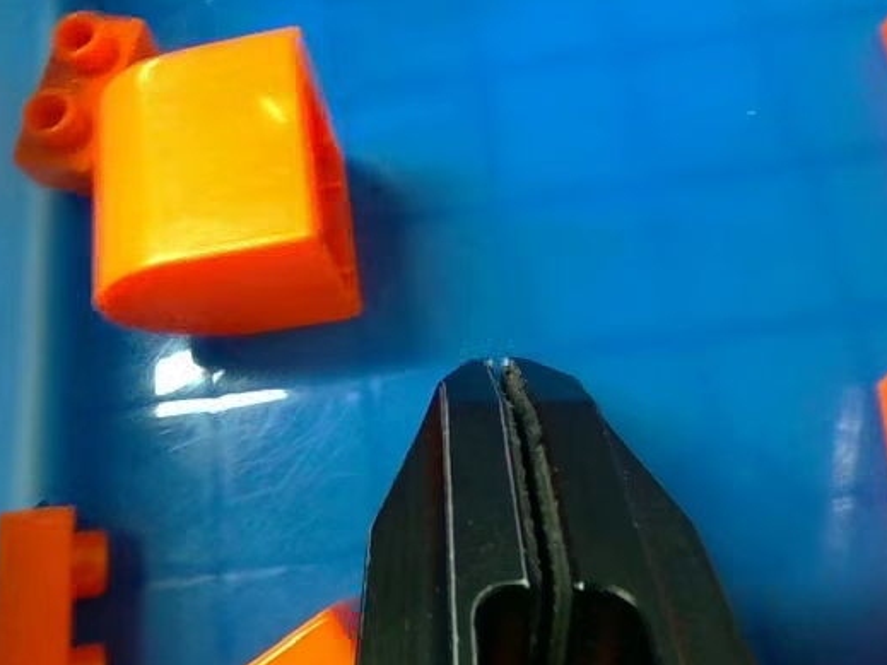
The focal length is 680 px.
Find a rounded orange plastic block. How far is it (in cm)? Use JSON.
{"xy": [221, 200], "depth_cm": 9.2}
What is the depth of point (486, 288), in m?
0.112
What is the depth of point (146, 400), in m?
0.113
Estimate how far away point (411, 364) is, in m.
0.111
